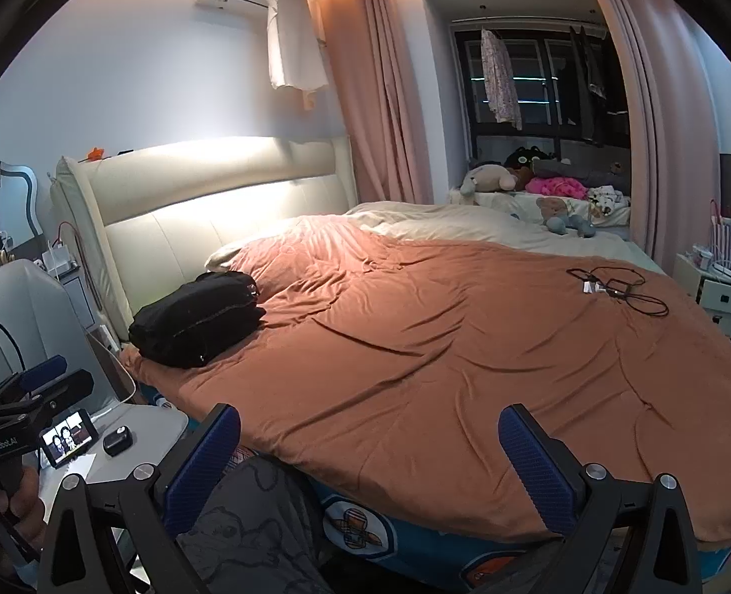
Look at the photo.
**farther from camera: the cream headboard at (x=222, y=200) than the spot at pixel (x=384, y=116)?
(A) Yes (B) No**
B

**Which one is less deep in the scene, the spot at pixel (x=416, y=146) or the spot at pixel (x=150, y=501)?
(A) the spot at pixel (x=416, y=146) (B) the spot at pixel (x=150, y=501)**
B

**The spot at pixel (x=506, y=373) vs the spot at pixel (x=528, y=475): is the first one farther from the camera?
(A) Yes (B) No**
A

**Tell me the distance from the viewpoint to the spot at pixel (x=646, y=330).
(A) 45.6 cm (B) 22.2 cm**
A

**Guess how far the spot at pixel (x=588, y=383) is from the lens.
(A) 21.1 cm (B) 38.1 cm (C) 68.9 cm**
B

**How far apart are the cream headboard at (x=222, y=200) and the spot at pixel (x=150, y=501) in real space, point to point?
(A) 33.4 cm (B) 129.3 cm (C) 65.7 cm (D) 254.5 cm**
B

